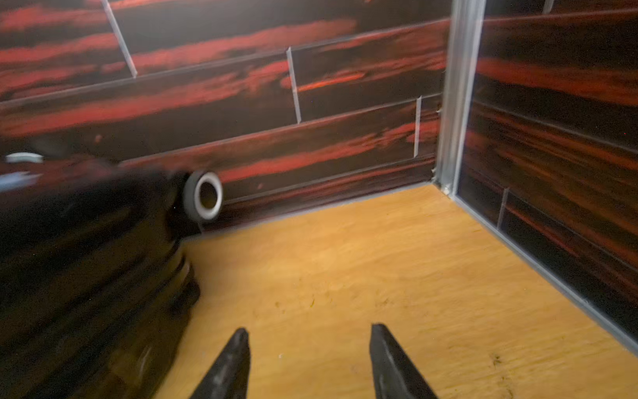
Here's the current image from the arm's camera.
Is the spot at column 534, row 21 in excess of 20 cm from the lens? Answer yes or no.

yes

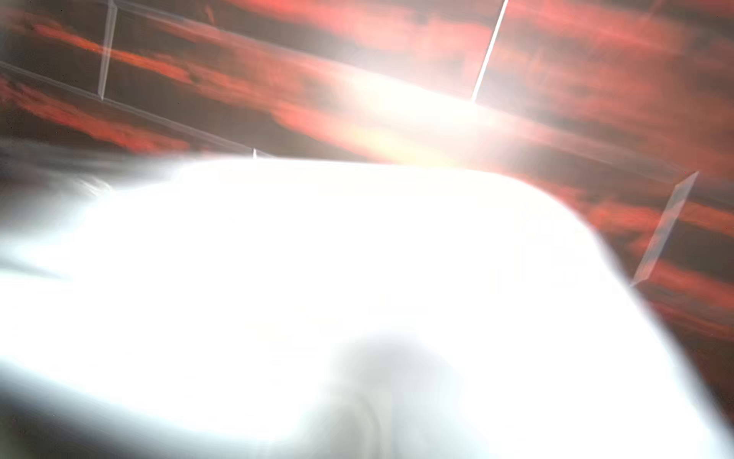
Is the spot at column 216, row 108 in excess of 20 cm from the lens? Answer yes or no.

yes

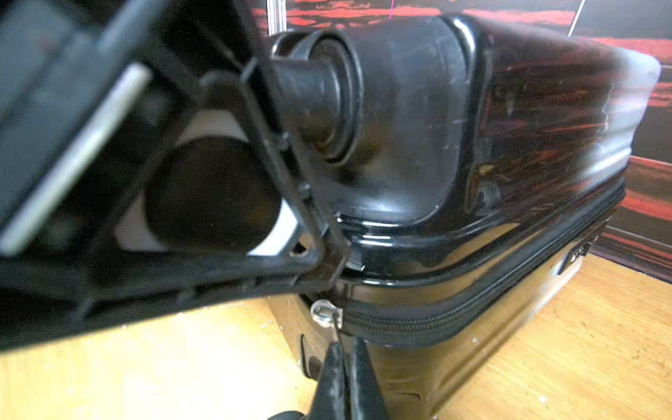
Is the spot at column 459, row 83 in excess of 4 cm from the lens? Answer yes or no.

yes

